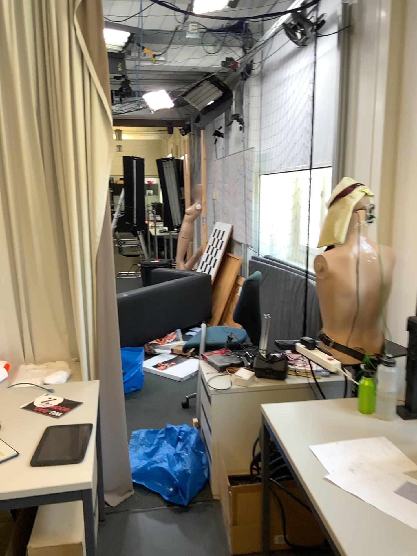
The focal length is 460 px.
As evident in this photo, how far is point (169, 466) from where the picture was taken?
2.49 m

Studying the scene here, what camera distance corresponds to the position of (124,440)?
8.06 feet

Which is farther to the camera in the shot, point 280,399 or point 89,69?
point 280,399

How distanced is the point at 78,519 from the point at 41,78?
6.12 feet

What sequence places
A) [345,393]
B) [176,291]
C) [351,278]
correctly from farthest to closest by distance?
[176,291]
[345,393]
[351,278]

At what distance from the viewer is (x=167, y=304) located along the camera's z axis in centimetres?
486

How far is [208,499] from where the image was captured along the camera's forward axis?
7.95 ft

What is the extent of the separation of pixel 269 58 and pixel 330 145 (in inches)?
57.1

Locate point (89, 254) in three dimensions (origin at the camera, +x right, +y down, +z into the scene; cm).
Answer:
(-58, -9, 224)

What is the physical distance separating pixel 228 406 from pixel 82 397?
0.79 m

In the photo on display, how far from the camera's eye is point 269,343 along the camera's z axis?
12.2ft

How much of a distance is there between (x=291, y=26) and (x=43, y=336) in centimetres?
241

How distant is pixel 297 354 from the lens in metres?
2.45

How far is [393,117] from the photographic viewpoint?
2346mm

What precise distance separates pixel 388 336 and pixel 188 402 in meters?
1.65

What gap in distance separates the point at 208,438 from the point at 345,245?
3.93 ft

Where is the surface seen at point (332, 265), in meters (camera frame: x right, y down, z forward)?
(0.55, -0.03, 2.02)

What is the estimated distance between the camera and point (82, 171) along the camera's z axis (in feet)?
7.19

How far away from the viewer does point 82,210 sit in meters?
2.22

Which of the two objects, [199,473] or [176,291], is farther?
[176,291]

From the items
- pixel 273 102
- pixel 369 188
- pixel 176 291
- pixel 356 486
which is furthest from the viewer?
pixel 176 291

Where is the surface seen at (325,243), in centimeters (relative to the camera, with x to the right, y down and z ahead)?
(54, -13, 210)

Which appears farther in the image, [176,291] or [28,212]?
[176,291]
